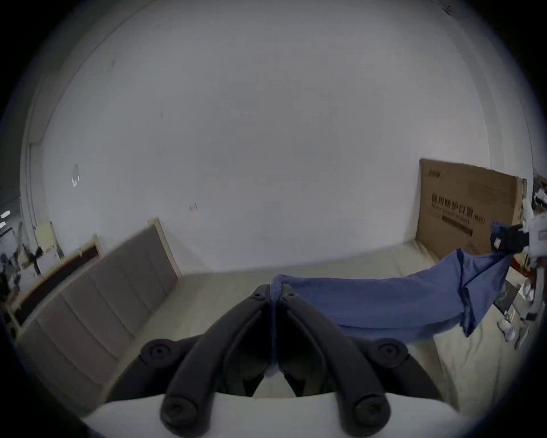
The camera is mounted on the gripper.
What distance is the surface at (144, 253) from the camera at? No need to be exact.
0.63 metres
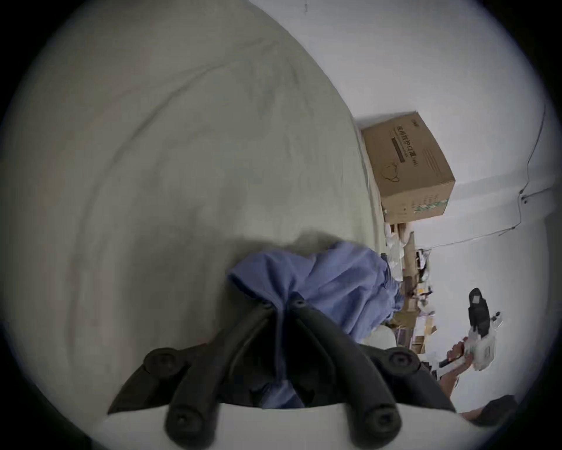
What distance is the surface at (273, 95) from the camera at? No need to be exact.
0.16 metres
